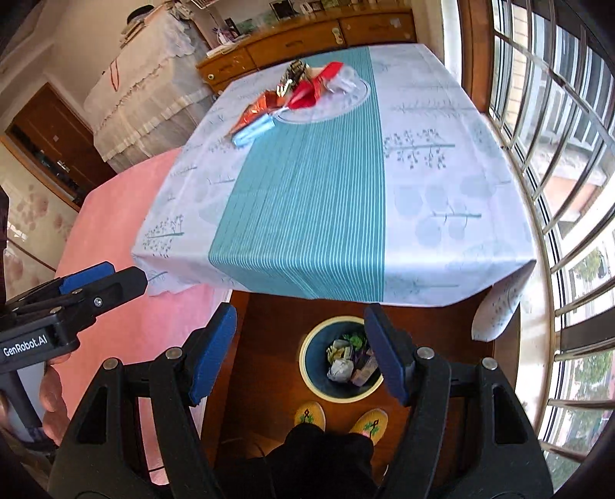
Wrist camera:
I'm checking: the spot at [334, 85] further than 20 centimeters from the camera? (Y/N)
Y

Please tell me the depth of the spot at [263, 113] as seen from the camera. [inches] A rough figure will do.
16 inches or so.

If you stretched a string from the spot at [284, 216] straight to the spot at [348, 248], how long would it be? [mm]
Around 94 millimeters, point to point.

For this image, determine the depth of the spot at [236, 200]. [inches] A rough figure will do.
14 inches or so.

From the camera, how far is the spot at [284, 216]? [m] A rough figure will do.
Close to 0.30 meters.

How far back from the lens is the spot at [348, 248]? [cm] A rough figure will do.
About 25 centimeters.

